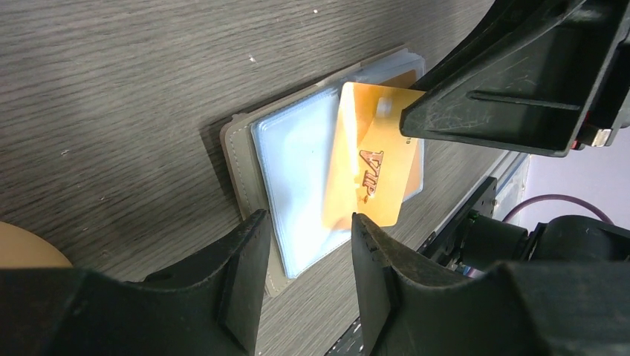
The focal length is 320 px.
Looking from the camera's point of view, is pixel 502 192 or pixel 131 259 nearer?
pixel 131 259

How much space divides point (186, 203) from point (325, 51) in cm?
10.3

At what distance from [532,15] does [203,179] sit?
0.16 m

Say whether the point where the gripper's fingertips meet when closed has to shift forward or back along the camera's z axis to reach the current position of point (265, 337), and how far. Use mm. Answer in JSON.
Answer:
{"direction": "forward", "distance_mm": 39}

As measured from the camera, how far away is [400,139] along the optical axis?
185 millimetres

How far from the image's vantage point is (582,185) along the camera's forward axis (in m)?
0.55

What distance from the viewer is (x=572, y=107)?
0.479 ft

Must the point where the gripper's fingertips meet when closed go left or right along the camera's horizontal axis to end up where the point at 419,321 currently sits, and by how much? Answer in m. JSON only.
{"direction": "right", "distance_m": 0.021}

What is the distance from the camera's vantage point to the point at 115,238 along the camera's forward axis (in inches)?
4.58

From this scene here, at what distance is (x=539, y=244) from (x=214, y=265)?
1.139 ft

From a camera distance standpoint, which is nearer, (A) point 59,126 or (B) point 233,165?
(A) point 59,126

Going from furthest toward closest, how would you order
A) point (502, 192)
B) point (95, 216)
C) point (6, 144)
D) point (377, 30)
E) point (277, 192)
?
point (502, 192), point (377, 30), point (277, 192), point (95, 216), point (6, 144)

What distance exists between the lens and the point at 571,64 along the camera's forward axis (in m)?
0.15

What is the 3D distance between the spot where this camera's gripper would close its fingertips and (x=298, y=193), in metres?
0.02

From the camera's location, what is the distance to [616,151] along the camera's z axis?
0.49m

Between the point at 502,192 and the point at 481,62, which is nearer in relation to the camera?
the point at 481,62

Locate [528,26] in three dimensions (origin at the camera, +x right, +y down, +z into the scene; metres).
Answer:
(0.095, -0.069, 0.142)

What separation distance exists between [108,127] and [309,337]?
0.602ft

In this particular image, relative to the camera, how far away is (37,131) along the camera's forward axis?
0.09 m

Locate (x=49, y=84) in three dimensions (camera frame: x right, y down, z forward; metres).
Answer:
(-0.078, -0.028, 0.093)

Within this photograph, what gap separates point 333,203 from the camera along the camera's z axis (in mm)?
183

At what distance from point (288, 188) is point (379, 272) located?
0.275 feet

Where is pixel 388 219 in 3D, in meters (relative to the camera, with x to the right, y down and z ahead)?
(0.047, 0.025, 0.205)

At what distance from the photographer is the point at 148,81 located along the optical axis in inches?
4.40

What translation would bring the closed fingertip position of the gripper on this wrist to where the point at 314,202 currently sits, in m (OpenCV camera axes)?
(0.002, -0.006, 0.024)

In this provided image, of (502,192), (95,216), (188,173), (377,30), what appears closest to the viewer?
(95,216)

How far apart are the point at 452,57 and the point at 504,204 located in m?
0.43
